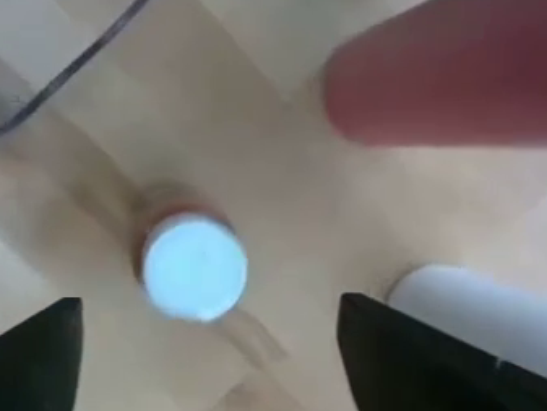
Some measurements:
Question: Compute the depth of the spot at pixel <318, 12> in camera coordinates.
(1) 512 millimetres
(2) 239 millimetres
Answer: 2

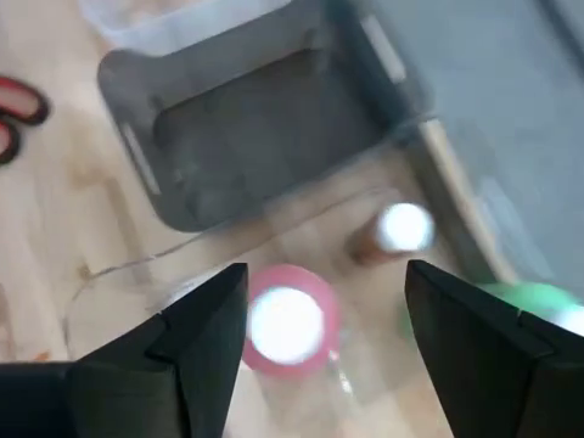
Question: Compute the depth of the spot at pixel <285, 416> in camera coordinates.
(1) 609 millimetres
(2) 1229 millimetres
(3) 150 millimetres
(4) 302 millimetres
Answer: 4

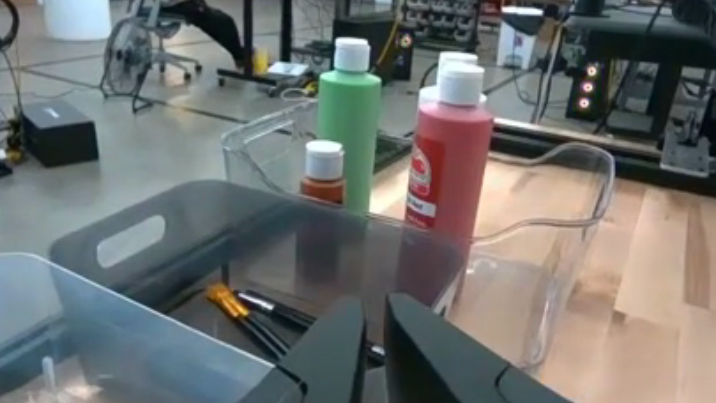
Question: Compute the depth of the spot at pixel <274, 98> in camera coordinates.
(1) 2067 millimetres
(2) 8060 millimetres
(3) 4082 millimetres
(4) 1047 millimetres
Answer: 3

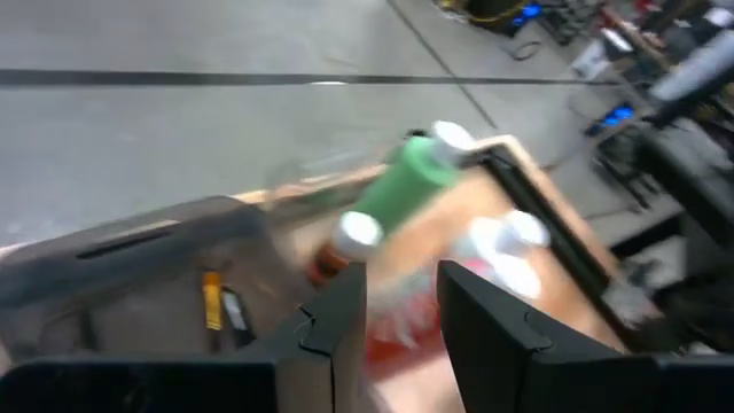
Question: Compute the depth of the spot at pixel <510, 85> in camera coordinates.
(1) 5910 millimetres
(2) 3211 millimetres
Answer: 2

